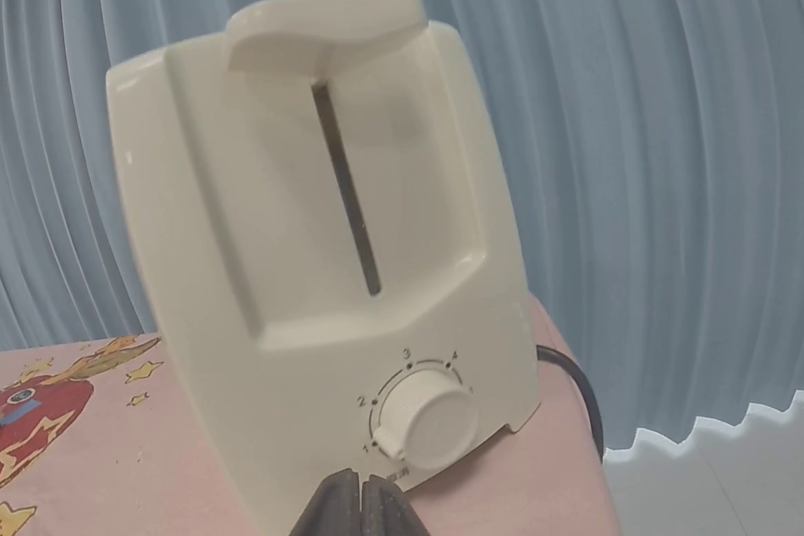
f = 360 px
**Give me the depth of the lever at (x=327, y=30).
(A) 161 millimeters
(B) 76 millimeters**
(B) 76 millimeters

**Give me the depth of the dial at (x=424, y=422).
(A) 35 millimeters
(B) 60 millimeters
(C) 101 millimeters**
(C) 101 millimeters

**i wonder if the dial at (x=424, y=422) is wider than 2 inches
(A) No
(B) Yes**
(A) No

